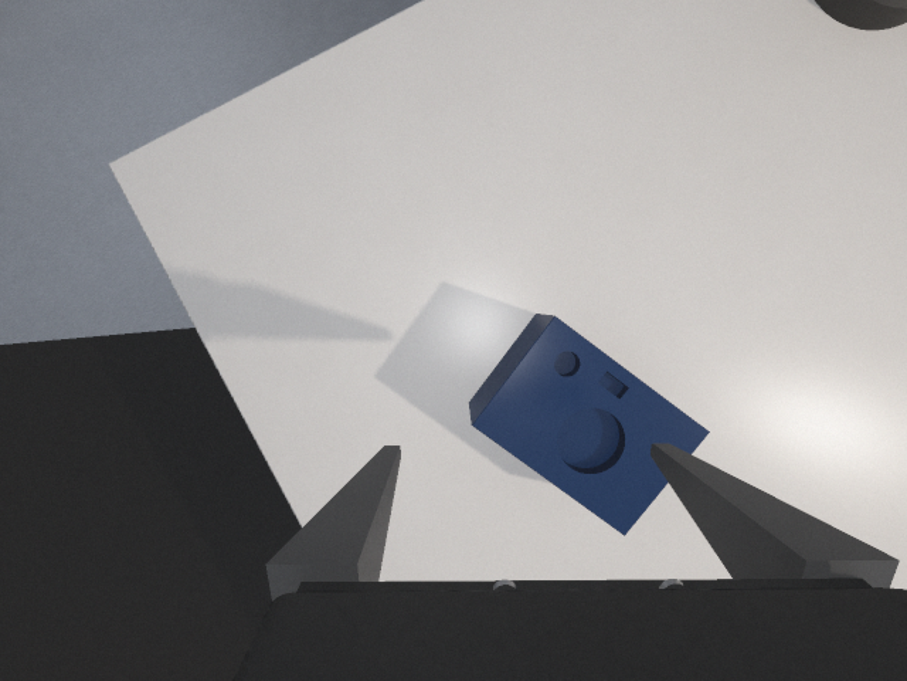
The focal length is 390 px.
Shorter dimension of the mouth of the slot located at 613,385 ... 7 millimetres
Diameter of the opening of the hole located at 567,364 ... 13 millimetres
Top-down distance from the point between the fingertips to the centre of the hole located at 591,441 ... 44 millimetres
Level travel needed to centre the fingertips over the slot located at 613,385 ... 54 millimetres
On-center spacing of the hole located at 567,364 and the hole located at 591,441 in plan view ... 42 millimetres
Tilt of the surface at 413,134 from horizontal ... 0 degrees
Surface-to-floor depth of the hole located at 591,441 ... 8 millimetres
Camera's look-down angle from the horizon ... 85 degrees
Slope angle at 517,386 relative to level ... 0 degrees
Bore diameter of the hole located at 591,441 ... 35 millimetres
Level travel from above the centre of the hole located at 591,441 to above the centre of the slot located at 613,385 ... 31 millimetres
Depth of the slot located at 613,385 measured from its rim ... 5 millimetres
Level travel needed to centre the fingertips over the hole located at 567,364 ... 39 millimetres
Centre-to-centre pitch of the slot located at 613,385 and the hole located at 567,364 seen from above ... 26 millimetres
